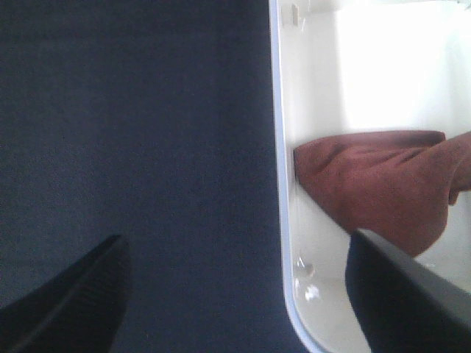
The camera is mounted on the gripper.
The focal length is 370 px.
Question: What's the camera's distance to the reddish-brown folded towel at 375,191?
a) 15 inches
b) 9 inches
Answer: a) 15 inches

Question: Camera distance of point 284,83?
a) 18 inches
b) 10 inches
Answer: a) 18 inches

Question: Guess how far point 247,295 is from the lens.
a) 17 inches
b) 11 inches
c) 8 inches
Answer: a) 17 inches

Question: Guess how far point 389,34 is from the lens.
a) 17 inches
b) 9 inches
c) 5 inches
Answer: a) 17 inches

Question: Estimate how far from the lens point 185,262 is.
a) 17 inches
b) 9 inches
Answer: a) 17 inches

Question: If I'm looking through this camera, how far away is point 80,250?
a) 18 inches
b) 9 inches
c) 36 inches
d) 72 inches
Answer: a) 18 inches

